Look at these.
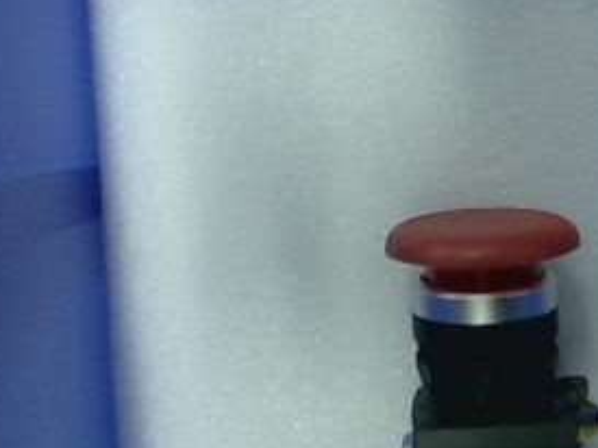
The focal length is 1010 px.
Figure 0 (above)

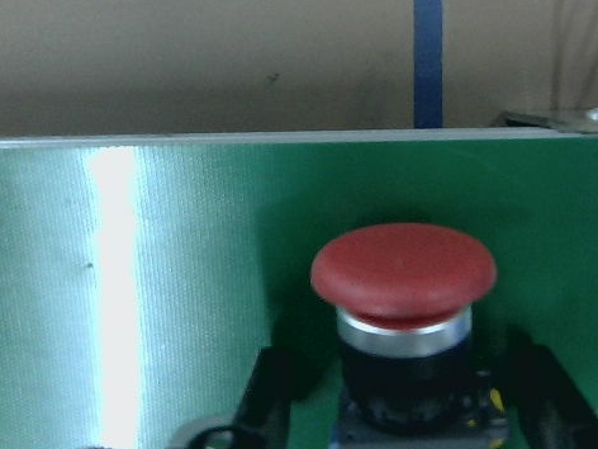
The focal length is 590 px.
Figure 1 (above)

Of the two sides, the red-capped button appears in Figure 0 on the right.
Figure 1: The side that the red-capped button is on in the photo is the right.
